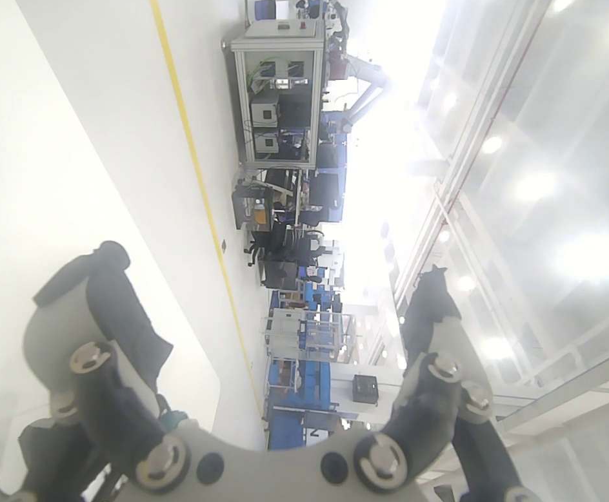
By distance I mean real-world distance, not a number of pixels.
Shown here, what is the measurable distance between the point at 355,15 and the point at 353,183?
3.038m

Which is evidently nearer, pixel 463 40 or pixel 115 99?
pixel 115 99

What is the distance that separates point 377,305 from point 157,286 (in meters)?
6.566

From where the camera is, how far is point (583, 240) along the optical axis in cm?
366.8

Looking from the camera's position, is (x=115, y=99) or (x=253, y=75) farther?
(x=253, y=75)

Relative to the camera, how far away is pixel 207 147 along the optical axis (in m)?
2.343

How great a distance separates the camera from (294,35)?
262.1cm

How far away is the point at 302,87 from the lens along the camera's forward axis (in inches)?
115.34

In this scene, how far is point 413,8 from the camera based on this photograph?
575.0 centimetres

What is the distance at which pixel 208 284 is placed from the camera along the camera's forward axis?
2.551 meters

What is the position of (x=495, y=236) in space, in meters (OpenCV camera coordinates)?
(3.092, -0.205, 5.081)

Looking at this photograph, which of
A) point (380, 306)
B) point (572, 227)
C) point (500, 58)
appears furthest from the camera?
point (380, 306)

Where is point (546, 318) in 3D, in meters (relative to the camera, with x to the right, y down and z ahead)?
(3.290, 0.951, 4.263)

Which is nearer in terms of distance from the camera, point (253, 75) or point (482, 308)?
point (253, 75)

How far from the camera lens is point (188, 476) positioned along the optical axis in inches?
2.26

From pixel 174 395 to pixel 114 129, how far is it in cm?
127.8

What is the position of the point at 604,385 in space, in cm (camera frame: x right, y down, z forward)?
(297.1, 137.0, 311.7)

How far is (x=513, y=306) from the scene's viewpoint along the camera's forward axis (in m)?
4.724

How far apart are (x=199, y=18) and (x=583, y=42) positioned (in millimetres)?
4457

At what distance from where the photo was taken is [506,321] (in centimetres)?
481.3

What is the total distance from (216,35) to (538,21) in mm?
4598

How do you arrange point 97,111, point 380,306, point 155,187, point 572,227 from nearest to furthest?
1. point 97,111
2. point 155,187
3. point 572,227
4. point 380,306

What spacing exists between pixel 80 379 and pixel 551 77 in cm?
579.2
